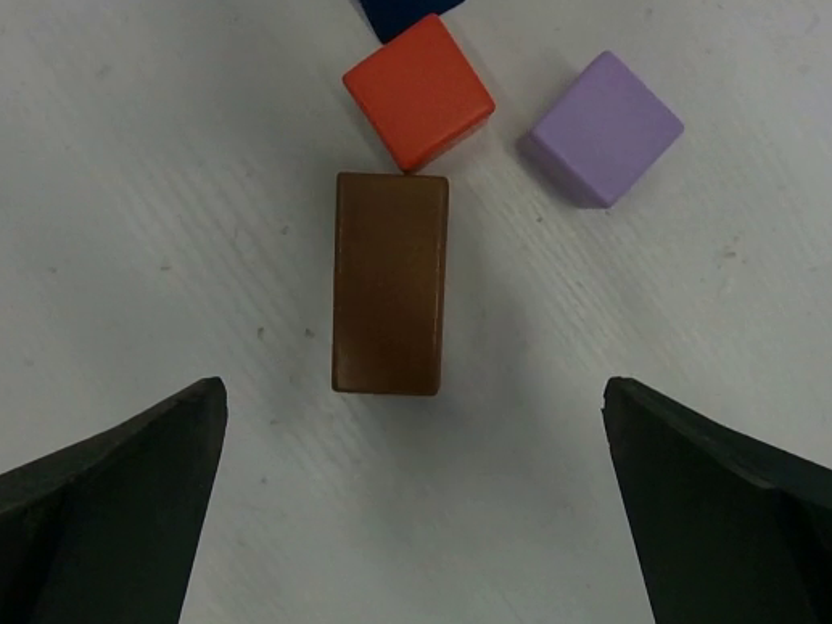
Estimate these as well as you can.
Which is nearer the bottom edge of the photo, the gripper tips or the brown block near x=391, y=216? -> The gripper tips
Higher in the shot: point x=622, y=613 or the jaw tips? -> The jaw tips
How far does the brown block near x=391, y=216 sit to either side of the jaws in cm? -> Left 0.7 cm
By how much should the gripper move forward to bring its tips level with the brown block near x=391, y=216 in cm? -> 3.9 cm
